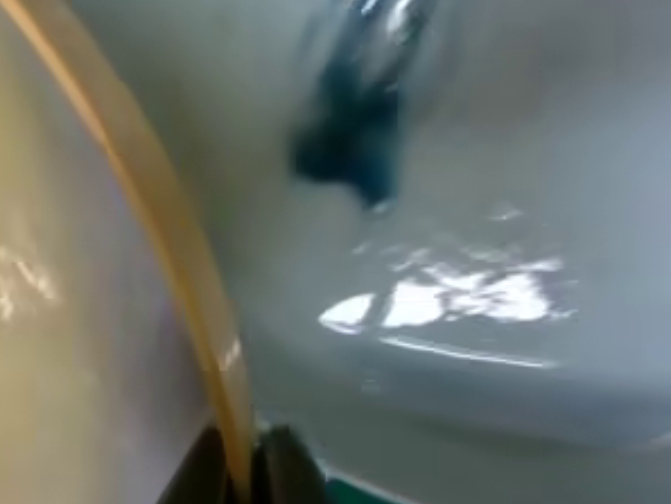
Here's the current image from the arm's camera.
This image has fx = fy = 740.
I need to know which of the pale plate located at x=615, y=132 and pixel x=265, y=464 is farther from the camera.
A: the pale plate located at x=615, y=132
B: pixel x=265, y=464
A: the pale plate located at x=615, y=132
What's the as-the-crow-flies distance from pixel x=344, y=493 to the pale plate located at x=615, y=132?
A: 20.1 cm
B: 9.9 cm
B: 9.9 cm
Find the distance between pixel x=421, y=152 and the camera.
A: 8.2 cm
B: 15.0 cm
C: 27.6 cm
B: 15.0 cm
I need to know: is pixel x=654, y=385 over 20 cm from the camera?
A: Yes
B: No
B: No
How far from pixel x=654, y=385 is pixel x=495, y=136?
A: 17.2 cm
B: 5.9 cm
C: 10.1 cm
B: 5.9 cm
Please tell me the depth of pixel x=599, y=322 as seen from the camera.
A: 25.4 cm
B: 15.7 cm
B: 15.7 cm
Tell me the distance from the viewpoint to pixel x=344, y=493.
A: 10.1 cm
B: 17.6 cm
B: 17.6 cm
